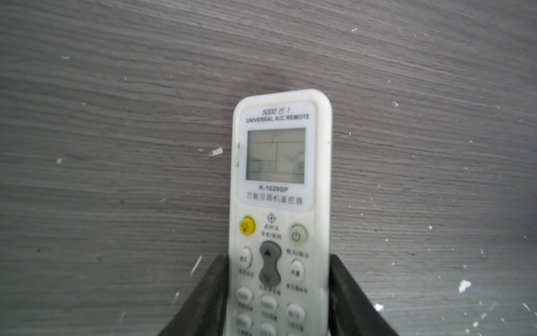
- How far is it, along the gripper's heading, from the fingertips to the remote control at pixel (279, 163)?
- 0.5 in.
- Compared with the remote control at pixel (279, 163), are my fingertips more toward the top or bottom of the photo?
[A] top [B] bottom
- B
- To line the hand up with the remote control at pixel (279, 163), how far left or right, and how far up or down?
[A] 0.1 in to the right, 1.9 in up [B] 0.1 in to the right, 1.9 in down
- A
